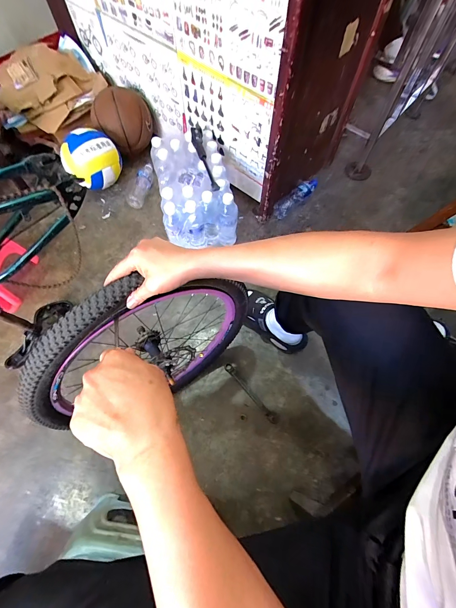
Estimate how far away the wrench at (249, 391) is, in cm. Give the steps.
Opposite edges: (226, 364), (277, 423)
Physical size across the view ≈ 22.7 cm
Size in the image = √((277 - 226)² + (423 - 364)²) = 78 px
Focal length ≈ 280 px
Depth = focal length × physical size / size in the image = 280 × 22.7 / 78 = 81.5 cm
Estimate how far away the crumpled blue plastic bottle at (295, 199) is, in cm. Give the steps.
Opposite edges: (273, 216), (317, 179)
Physical size across the view ≈ 22.4 cm
Size in the image = √((317 - 273)² + (216 - 179)²) = 57 px
Depth = focal length × physical size / size in the image = 280 × 22.4 / 57 = 110.0 cm
